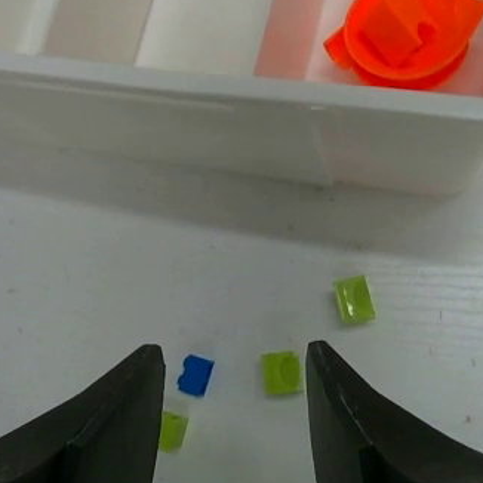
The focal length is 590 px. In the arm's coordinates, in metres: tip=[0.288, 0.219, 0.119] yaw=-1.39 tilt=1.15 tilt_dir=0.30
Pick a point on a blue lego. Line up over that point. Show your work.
Blue lego: at (197, 368)
Where the gripper would land: (307, 385)
Gap right in the image ≈ -0.045 m
Gap up in the image ≈ 0.008 m
Image right, in the arm's axes = (cos(yaw), sin(yaw)) = (cos(-1.39), sin(-1.39)) = (0.180, -0.984)
Image up, in the arm's axes = (-sin(yaw), cos(yaw)) = (0.984, 0.180)
Move = gap right × image right + gap up × image up = -0.045 × (0.180, -0.984) + 0.008 × (0.984, 0.180) = (0.000, 0.046) m
Goal = tip + move = (0.288, 0.219) + (0.000, 0.046) = (0.288, 0.265) m
Distance to move = √(0.000² + 0.046²) = 0.046 m
Already lined up (within 0.02 m)? 0.046 ≥ 0.02, so no
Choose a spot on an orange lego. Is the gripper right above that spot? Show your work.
Orange lego: at (408, 30)
Where the gripper would land: (307, 385)
Gap right in the image ≈ 0.051 m
Gap up in the image ≈ 0.123 m
Image right, in the arm's axes = (cos(yaw), sin(yaw)) = (cos(-1.39), sin(-1.39)) = (0.180, -0.984)
Image up, in the arm's axes = (-sin(yaw), cos(yaw)) = (0.984, 0.180)
Move = gap right × image right + gap up × image up = 0.051 × (0.180, -0.984) + 0.123 × (0.984, 0.180) = (0.130, -0.028) m
Goal = tip + move = (0.288, 0.219) + (0.130, -0.028) = (0.418, 0.191) m
Distance to move = √(0.130² + (-0.028)²) = 0.133 m
Lined up (within 0.02 m)? 0.133 ≥ 0.02, so no
